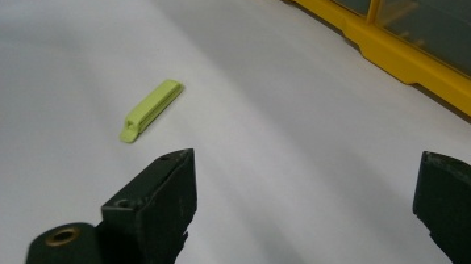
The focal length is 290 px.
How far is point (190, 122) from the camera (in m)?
0.228
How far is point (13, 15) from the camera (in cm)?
33.8
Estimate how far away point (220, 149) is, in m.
0.210
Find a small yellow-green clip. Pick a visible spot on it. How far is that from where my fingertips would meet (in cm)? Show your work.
Where the fingertips would meet: at (299, 159), depth ≈ 11.2 cm
Small yellow-green clip: at (153, 105), depth ≈ 22.5 cm
Forward = object depth - fingertip depth = 22.5 - 11.2 = 11.3 cm
Right of the fingertips ≈ -10.7 cm
Down from the fingertips ≈ -3.6 cm
Distance = √(forward² + right² + down²) = √(11.3² + (-10.7)² + (-3.6)²) = 16.0 cm
